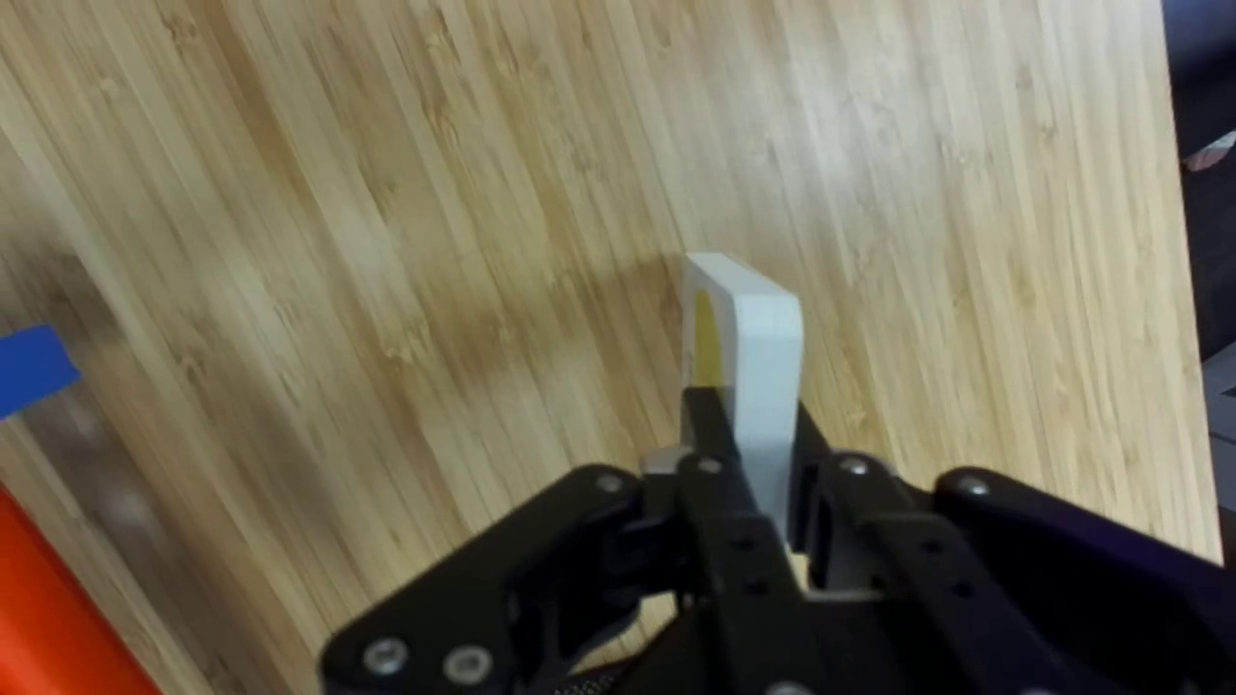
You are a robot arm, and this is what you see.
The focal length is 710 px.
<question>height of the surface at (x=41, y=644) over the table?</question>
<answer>The surface at (x=41, y=644) is 7 centimeters above the table.</answer>
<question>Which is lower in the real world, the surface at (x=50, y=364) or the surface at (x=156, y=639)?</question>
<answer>The one that's lower is the surface at (x=156, y=639).</answer>
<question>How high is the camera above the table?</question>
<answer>The camera is 22 centimeters above the table.</answer>
